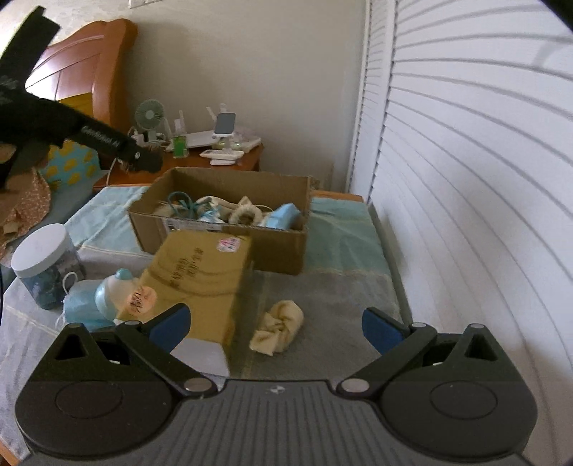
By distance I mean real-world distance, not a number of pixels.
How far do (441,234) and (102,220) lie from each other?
512mm

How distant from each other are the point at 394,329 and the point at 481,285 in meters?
0.122

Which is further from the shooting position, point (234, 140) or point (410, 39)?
point (234, 140)

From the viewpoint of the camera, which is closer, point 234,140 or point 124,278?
point 124,278

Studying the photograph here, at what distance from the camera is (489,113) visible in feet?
0.460

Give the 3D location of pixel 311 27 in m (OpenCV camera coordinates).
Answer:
(0.116, -0.750, 0.683)

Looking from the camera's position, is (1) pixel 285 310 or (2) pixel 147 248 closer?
(1) pixel 285 310

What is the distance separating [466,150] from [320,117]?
80.0 centimetres

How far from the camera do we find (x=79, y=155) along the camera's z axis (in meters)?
0.698

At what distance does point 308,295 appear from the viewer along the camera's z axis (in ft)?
0.935

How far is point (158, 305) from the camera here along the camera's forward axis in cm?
19.6

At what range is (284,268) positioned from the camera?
0.309 m

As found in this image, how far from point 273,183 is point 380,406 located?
0.363 metres

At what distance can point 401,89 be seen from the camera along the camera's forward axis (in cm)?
33.0

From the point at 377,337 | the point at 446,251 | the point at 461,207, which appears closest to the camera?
the point at 377,337

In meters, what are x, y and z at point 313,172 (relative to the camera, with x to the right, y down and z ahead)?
(0.141, -0.292, 1.025)

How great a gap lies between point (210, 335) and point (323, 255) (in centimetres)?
20.0

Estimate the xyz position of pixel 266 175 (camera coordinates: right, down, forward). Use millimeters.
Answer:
(-17, -104, 381)

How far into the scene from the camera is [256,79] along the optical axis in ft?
2.692

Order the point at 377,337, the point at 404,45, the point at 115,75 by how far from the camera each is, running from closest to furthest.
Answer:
the point at 377,337 → the point at 404,45 → the point at 115,75

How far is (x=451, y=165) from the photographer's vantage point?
8.25 inches

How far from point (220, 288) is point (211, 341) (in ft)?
0.166

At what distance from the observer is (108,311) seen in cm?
21.0
